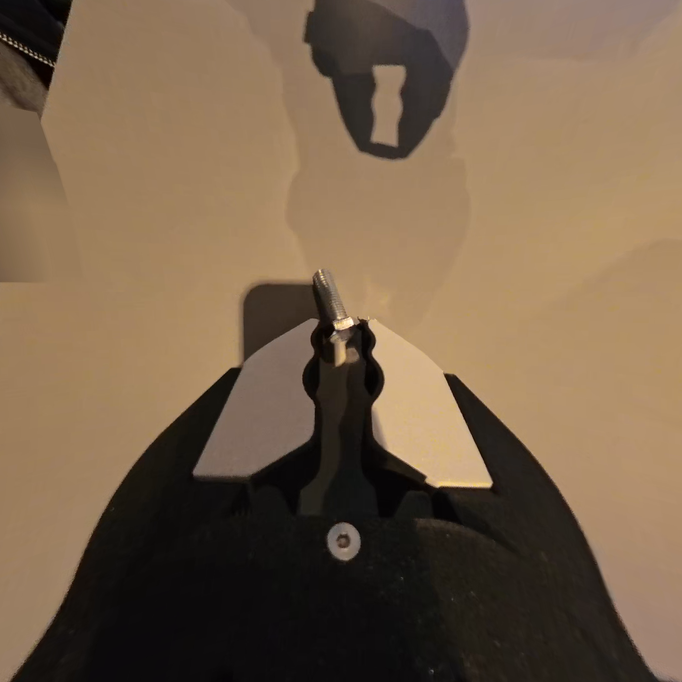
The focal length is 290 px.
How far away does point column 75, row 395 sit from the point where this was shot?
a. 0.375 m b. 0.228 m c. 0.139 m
c. 0.139 m
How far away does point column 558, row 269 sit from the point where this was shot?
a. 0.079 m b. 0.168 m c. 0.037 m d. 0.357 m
b. 0.168 m
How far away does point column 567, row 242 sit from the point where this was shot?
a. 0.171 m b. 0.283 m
a. 0.171 m
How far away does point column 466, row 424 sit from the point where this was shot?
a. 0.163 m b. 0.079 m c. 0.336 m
b. 0.079 m
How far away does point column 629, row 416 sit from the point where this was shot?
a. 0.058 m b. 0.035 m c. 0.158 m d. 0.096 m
c. 0.158 m
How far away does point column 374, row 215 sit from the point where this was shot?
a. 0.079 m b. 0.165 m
b. 0.165 m
